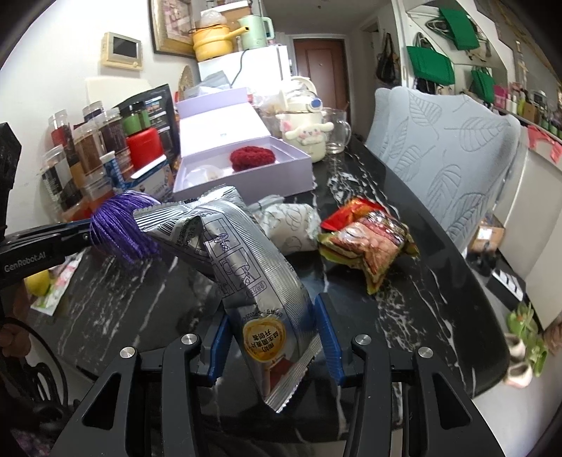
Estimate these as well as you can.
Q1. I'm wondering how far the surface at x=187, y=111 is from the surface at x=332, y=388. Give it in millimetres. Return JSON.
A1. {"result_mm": 719}

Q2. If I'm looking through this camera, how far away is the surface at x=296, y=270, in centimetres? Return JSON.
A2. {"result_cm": 22.0}

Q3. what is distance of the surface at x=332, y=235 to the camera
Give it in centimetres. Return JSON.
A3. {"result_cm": 20.0}

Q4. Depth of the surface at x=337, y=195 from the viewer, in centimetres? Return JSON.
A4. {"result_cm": 33.2}

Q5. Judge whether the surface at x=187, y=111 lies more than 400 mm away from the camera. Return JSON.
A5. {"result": true}

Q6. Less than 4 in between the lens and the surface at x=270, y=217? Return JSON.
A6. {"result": false}

